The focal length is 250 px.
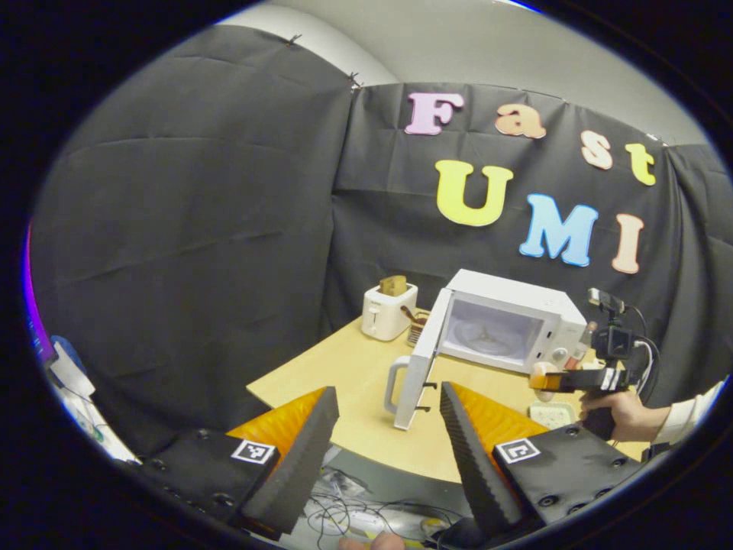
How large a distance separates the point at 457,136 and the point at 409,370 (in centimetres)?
119.0

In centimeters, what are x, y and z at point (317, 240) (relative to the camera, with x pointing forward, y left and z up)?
(119.3, 24.8, 19.7)

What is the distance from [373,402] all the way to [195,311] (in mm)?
677

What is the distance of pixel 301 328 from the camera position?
1.18 m

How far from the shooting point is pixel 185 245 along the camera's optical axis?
2.099ft

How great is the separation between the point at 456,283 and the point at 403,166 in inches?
29.49

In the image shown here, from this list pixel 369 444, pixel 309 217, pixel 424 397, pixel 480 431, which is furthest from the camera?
pixel 309 217

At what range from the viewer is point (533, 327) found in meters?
0.62

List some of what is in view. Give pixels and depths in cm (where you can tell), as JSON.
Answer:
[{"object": "white toaster", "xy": [389, 310], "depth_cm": 79.2}, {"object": "microwave", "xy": [509, 325], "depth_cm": 72.1}, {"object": "roll", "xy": [546, 368]}]

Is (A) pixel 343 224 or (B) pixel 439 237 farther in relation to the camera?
(A) pixel 343 224

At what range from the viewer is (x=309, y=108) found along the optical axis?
36.74 inches

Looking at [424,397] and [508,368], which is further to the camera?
[508,368]

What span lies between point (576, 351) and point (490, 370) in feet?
0.97

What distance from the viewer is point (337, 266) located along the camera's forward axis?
1309 millimetres

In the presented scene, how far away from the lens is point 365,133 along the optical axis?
3.828 ft

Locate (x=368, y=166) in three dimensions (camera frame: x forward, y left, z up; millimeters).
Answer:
(1172, 0, 651)

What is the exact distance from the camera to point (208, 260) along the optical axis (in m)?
0.73

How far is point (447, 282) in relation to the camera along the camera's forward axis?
109.8 centimetres
